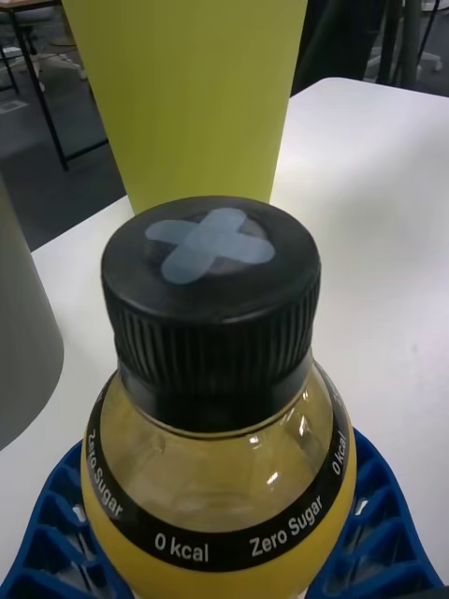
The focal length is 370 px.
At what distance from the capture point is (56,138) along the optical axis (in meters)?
1.978

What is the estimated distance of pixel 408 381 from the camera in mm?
268

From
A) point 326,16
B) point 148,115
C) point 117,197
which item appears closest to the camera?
point 148,115

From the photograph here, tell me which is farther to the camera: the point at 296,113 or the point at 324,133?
the point at 296,113

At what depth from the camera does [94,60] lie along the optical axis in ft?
0.887

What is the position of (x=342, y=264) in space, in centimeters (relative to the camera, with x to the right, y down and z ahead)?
(11.7, -3.6, 35.8)

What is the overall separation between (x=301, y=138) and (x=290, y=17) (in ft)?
1.013

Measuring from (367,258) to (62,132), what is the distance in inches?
98.34

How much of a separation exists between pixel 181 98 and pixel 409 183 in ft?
1.082

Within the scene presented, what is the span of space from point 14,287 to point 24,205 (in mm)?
1880

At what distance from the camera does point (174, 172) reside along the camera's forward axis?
1.052ft

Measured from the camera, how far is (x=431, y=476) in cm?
22.3

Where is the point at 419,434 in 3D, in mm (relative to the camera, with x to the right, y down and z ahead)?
(130, 88, 241)

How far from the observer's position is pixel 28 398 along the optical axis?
24.1cm

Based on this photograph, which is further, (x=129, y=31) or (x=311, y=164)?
(x=311, y=164)

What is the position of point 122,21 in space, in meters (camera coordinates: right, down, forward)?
(-0.065, -0.179, 0.233)

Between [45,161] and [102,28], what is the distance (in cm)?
219.8

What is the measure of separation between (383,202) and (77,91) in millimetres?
3184

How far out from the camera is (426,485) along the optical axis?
22.0 cm

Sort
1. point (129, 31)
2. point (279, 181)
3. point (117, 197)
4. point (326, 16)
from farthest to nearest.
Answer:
point (117, 197)
point (326, 16)
point (279, 181)
point (129, 31)

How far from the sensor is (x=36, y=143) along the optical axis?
2.297 m

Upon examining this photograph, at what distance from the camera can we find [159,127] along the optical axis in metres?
0.289

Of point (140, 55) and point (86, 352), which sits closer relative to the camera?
point (140, 55)
